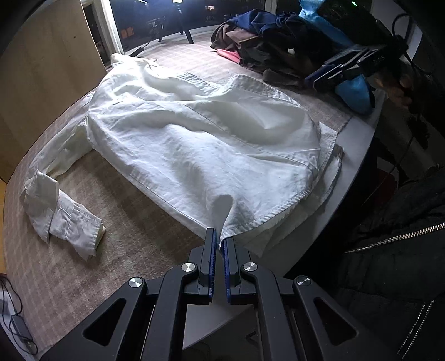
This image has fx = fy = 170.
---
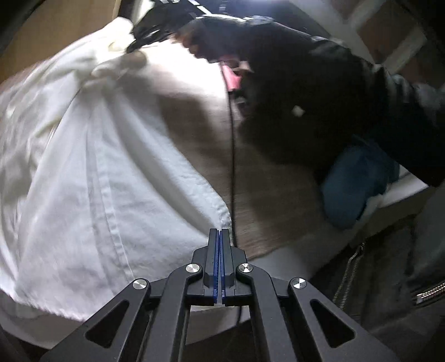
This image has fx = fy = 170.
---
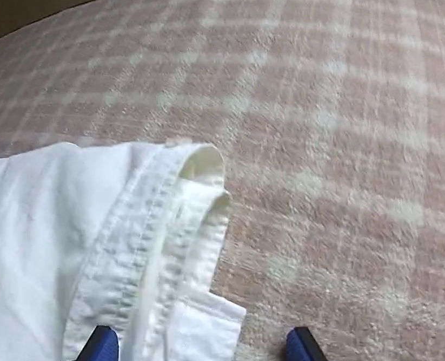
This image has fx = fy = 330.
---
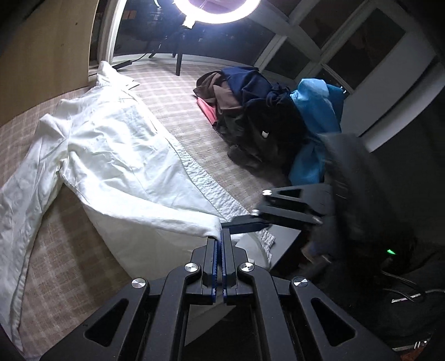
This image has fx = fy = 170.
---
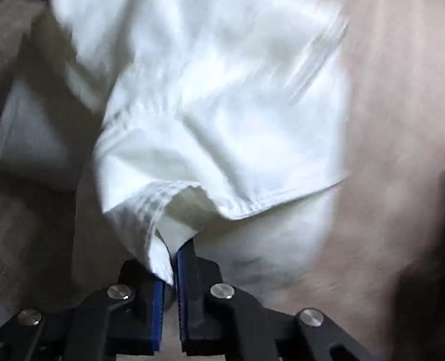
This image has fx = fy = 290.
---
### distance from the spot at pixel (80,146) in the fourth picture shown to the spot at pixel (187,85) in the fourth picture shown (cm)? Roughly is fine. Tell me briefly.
Straight line: 37 cm.

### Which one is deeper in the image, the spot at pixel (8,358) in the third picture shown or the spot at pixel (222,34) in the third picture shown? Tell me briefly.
Looks like the spot at pixel (222,34) in the third picture shown.

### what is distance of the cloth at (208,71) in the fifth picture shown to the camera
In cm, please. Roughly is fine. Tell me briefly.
Approximately 16 cm.

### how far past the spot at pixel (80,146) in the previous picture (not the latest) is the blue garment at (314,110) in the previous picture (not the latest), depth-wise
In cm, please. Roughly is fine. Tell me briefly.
It's 11 cm farther away.

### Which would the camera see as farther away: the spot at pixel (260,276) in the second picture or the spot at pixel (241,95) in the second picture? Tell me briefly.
The spot at pixel (241,95) in the second picture is further away.

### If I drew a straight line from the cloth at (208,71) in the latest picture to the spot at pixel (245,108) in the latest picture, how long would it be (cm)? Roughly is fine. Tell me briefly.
Just about 3 cm.

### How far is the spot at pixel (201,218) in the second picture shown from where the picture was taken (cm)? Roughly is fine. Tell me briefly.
I'd say 17 cm.

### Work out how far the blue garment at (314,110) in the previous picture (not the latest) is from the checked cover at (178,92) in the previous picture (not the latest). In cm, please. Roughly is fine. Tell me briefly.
I'd say 36 cm.

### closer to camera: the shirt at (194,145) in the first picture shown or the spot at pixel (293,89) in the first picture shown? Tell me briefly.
The closer one is the shirt at (194,145) in the first picture shown.

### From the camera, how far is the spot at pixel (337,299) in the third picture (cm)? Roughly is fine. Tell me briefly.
It's about 13 cm away.

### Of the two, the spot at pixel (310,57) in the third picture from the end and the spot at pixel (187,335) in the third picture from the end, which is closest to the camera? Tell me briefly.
The spot at pixel (187,335) in the third picture from the end sits closer.

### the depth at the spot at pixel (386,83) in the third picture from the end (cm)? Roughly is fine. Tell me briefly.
I'd say 18 cm.

